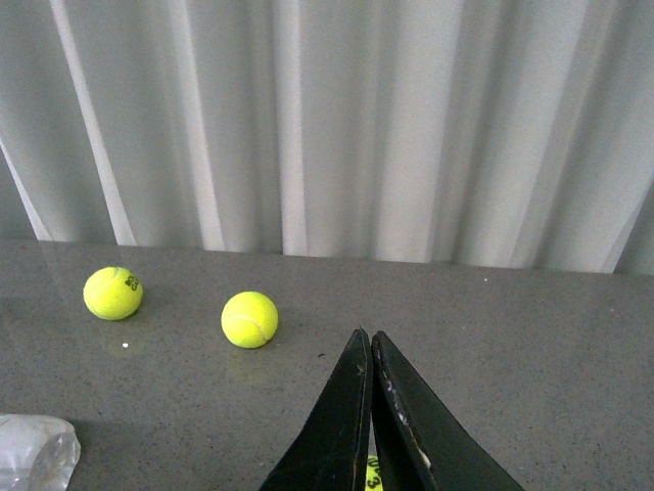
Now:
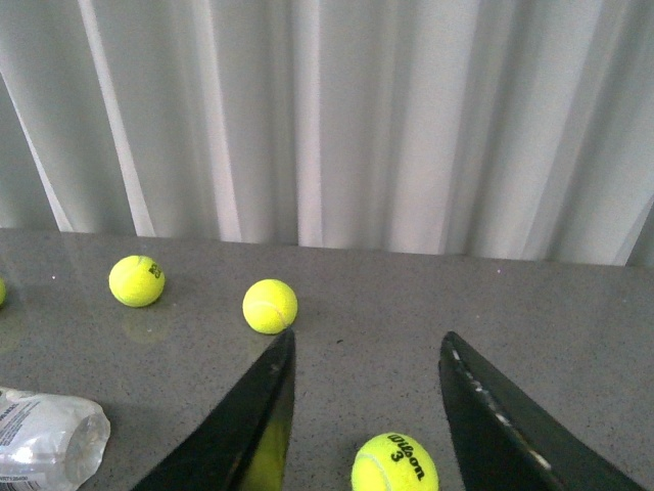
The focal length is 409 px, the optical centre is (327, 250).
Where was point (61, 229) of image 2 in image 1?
[39, 238]
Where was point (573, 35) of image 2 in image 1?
[558, 41]
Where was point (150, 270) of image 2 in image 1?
[126, 282]
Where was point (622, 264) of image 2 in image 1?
[610, 271]
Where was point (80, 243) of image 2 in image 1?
[57, 253]
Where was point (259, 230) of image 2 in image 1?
[242, 238]
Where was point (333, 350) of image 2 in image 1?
[314, 364]
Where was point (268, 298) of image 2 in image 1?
[246, 311]
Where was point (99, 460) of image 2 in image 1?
[65, 486]
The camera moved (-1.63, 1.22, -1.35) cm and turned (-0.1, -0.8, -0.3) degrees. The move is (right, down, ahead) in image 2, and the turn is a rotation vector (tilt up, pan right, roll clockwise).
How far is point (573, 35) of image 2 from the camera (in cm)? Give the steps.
Match in image 1: (558, 41)
Lens distortion: small
Without the rotation = (558, 41) rotated by (0.1, 0.8, 0.3) degrees = (567, 40)
Disparity in x = 567 - 573 = -6 px, too small to triangulate
Depth ≈ 51.9 cm
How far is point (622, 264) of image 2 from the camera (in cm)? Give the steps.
Match in image 1: (610, 271)
Lens distortion: small
Without the rotation = (610, 271) rotated by (0.1, 0.8, 0.3) degrees = (618, 272)
Disparity in y = 272 - 264 = 8 px, too small to triangulate
Depth ≈ 68.0 cm
